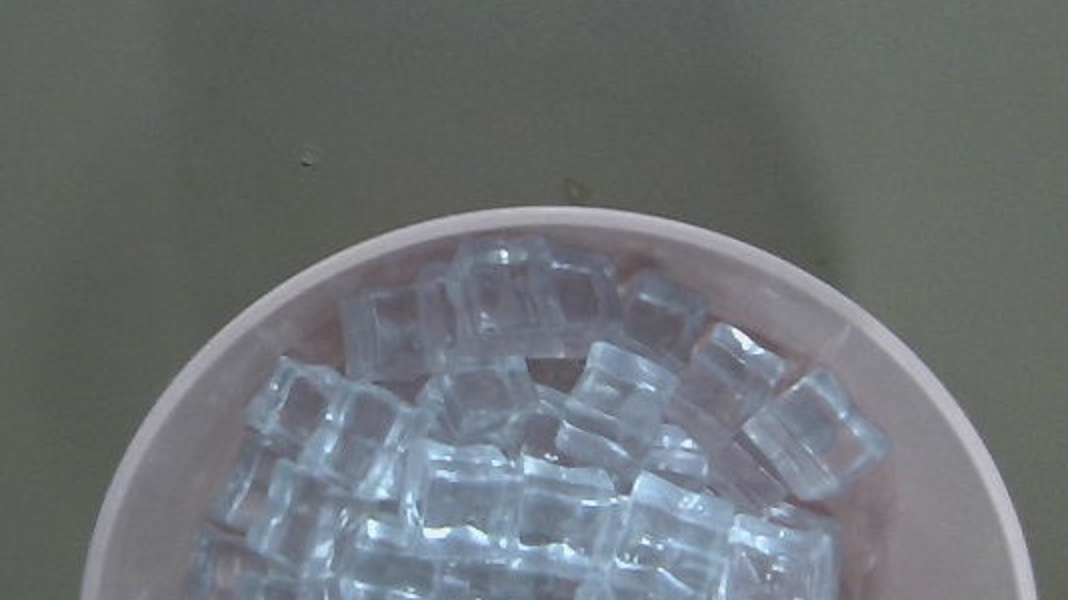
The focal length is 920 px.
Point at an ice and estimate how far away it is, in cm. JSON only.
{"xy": [813, 437], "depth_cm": 22.4}
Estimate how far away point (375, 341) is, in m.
0.229
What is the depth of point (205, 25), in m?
0.279
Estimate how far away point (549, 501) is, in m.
0.224
